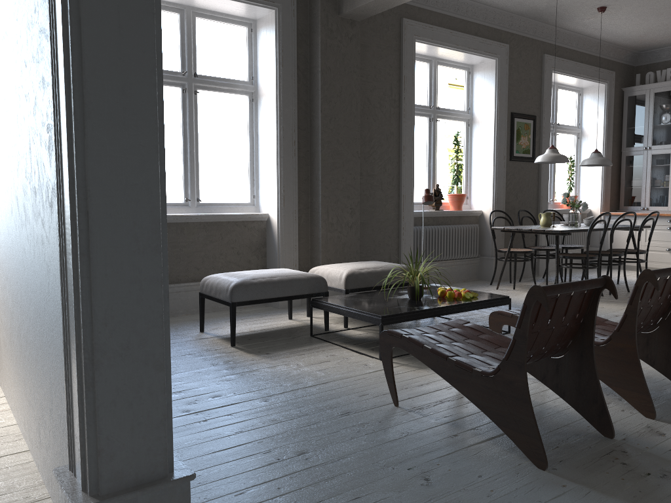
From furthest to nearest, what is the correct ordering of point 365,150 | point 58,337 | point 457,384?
1. point 365,150
2. point 457,384
3. point 58,337

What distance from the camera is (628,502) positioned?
2.00 metres

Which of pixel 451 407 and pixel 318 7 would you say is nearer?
pixel 451 407

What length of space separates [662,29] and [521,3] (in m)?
2.37

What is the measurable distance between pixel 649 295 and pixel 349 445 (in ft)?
5.57

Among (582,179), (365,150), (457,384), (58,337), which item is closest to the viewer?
(58,337)

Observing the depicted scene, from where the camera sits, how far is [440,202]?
707cm

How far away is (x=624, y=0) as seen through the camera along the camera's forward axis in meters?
6.60

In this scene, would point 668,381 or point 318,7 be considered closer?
point 668,381

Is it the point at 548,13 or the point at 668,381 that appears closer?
the point at 668,381

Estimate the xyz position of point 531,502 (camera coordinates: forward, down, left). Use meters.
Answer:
(2.00, 0.87, -0.59)

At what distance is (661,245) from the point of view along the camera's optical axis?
321 inches

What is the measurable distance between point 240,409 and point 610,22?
6.99 meters

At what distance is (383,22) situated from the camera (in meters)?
6.07

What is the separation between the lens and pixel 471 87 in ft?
24.5

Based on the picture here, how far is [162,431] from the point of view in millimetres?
1513

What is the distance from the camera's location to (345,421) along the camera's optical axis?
2726 millimetres

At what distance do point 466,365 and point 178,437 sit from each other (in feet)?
4.26

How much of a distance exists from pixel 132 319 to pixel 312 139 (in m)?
4.33

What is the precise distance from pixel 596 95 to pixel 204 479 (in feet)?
27.8

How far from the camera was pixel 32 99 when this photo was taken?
1890 millimetres

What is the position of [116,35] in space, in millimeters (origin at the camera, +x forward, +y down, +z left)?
(1376, -512, 579)

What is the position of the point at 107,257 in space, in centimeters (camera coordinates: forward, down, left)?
(140, 2, 61)
